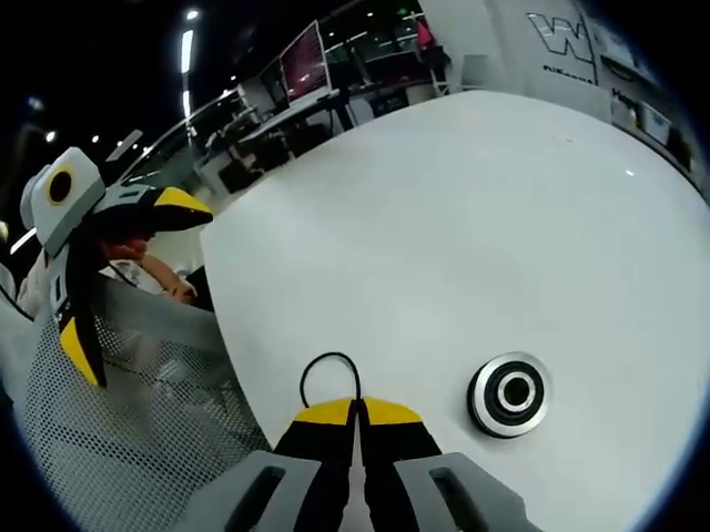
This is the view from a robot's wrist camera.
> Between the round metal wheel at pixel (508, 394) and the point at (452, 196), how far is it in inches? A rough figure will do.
About 8 inches
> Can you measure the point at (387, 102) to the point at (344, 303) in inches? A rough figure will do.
About 89 inches
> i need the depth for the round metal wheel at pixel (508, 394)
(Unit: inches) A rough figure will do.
About 3 inches
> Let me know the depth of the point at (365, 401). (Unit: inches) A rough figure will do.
About 4 inches
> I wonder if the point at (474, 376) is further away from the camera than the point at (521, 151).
No
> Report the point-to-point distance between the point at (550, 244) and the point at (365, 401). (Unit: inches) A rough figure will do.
About 7 inches
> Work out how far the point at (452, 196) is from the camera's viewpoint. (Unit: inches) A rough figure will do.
About 8 inches
